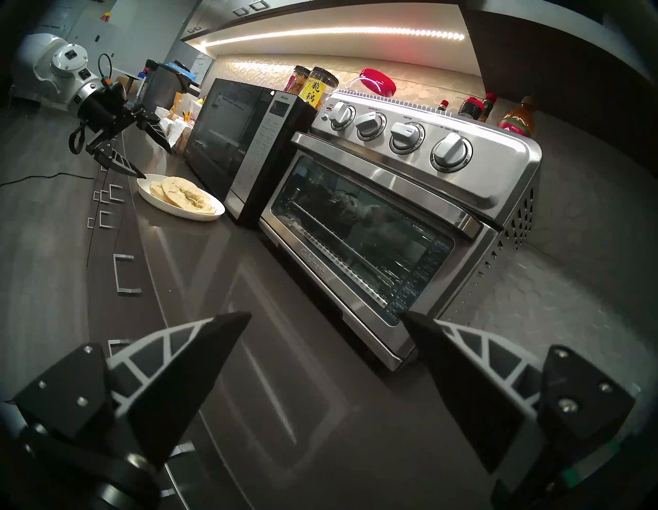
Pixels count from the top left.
The camera is separated from the surface at x=328, y=256 by 0.407m.
As for the surface at x=238, y=491 and the surface at x=226, y=388, the farther away is the surface at x=226, y=388.
Seen from the camera, the surface at x=513, y=244 lies at a depth of 0.368m.
